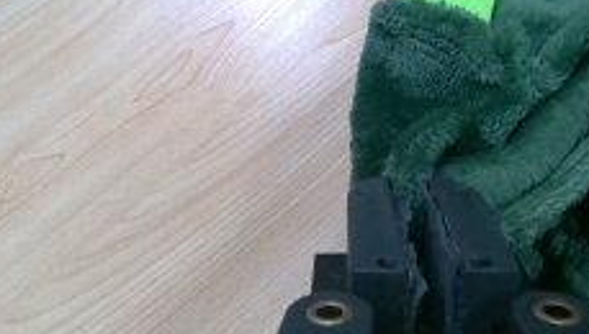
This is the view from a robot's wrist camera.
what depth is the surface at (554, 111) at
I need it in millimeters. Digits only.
118
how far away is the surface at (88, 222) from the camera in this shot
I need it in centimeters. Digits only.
22.9
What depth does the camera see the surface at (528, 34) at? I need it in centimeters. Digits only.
12.1
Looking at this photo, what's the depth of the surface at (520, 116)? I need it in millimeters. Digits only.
114
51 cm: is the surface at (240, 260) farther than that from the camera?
no
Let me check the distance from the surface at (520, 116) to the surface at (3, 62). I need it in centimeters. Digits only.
26.9
